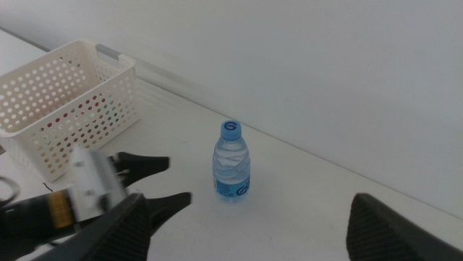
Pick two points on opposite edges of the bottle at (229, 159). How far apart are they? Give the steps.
Physical span ≈ 5.9 cm
Edge pixels: (213, 159), (249, 159)
Span in the image = 249 − 213 = 36 px
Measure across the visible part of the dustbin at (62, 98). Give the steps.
Physical span ≈ 21.3 cm
Edge pixels: (35, 60), (98, 147)
Span in the image = √((98 − 35)² + (147 − 60)²) = 107 px
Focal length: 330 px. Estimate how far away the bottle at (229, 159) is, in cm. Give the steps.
Depth = focal length × physical span ÷ span in the image = 330 × 5.9 ÷ 36 = 54.1 cm
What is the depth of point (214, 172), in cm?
54.3
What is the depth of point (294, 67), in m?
0.569
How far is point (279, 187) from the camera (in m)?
0.625
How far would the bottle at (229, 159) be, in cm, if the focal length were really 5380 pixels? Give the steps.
Depth = focal length × physical span ÷ span in the image = 5380 × 5.9 ÷ 36 = 881.7 cm
